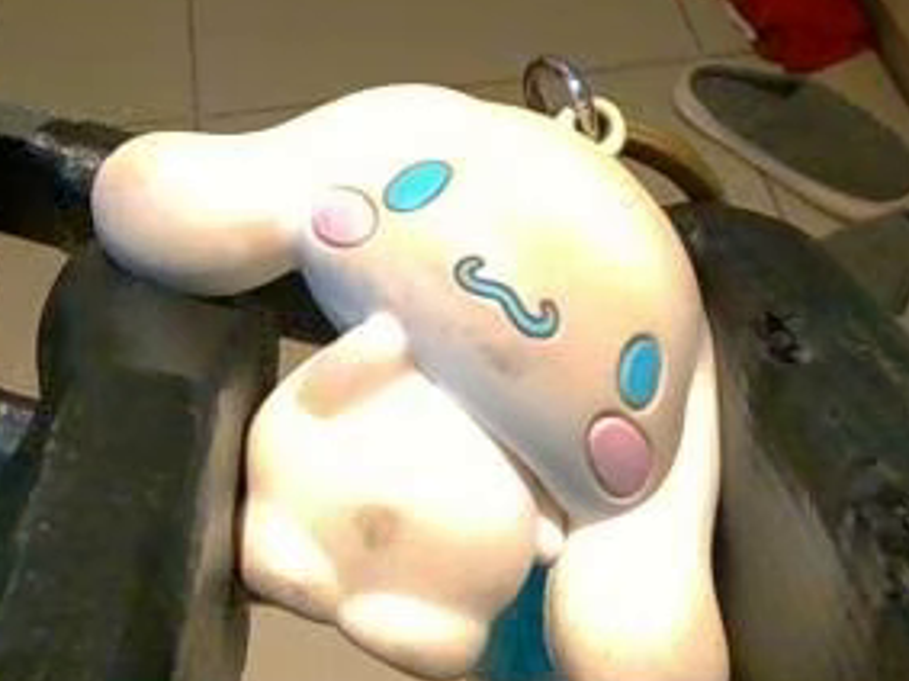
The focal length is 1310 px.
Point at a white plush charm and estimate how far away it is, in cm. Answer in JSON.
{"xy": [509, 409], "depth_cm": 8.7}
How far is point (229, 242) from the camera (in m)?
0.09
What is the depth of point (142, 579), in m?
0.06
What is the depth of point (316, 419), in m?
0.09
